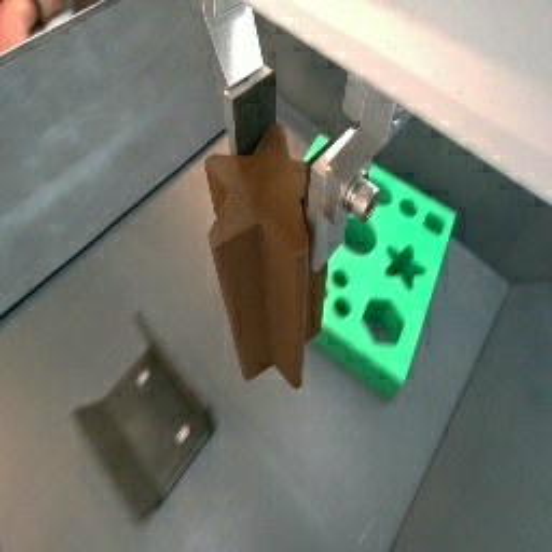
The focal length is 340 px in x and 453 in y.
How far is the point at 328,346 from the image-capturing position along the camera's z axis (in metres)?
0.44

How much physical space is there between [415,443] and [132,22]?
0.61 m

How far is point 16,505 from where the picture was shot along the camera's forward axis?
0.36 meters

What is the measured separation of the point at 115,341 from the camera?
44.5 centimetres

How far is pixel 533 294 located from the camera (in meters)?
0.47

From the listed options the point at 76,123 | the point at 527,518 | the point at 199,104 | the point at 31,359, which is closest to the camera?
the point at 527,518

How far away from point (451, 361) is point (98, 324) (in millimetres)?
481

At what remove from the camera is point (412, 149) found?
53.6 cm

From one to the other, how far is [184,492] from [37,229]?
1.106 feet

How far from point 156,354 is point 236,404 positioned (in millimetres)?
115

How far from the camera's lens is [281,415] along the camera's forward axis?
16.37 inches

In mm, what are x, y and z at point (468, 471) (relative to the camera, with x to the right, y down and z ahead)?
(217, 160, 363)

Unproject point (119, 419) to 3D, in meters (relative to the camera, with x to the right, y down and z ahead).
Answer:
(-0.179, 0.129, 0.399)

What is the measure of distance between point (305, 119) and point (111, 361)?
460 mm

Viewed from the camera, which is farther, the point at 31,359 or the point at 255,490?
the point at 31,359

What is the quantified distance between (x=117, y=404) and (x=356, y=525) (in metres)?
0.30

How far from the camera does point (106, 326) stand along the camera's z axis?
1.488 feet

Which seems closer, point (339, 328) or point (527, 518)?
point (527, 518)

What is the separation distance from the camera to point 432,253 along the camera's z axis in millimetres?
463

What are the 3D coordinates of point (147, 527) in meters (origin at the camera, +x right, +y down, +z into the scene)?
(-0.132, 0.205, 0.361)

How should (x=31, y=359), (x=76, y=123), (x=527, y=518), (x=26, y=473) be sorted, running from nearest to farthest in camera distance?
1. (x=527, y=518)
2. (x=26, y=473)
3. (x=31, y=359)
4. (x=76, y=123)

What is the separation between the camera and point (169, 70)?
56.0cm

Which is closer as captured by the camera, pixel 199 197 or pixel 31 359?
pixel 31 359
